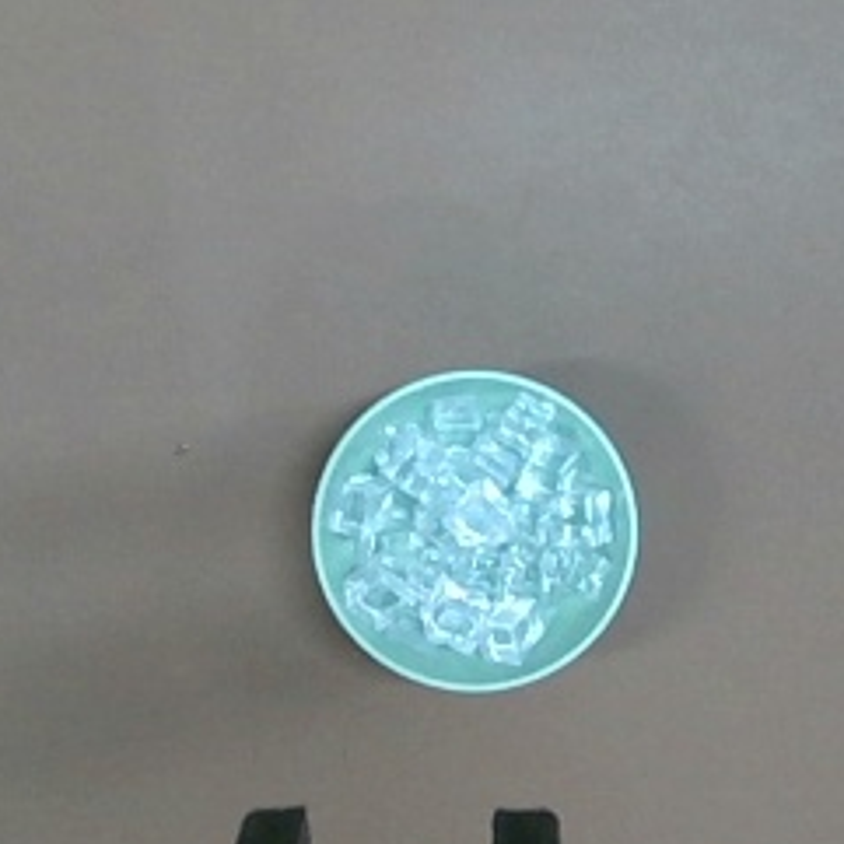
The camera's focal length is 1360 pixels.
the ice width (real) ... 0.116m
estimated width of the pale green bowl ... 0.135m
d(the ice at (481, 530), the pale green bowl at (348, 614)) ... 0.065m
the ice camera depth ... 0.572m
